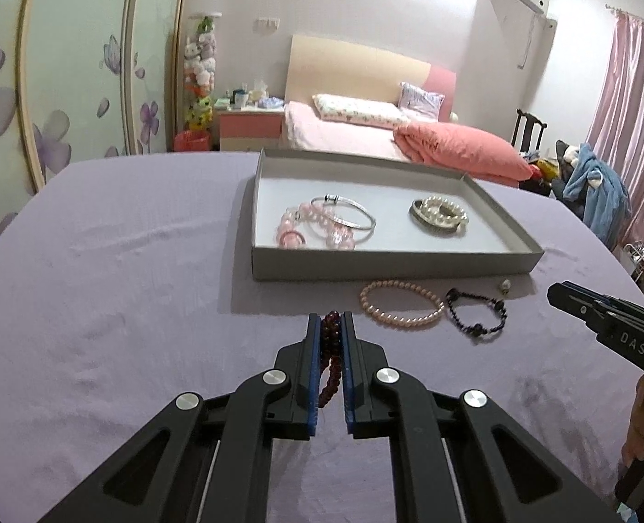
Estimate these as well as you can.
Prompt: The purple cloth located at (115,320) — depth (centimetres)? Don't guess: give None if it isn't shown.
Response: The purple cloth located at (115,320) is at a depth of 16.3 cm.

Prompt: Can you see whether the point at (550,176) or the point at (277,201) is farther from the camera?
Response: When the point at (550,176) and the point at (277,201) are compared by camera distance, the farther is the point at (550,176).

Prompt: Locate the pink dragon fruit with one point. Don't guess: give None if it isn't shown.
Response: None

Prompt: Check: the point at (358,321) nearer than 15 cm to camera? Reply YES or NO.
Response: NO

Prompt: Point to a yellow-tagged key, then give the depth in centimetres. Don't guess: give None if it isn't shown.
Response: None

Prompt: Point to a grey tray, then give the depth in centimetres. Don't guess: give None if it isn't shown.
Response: (391,265), 22.4 cm

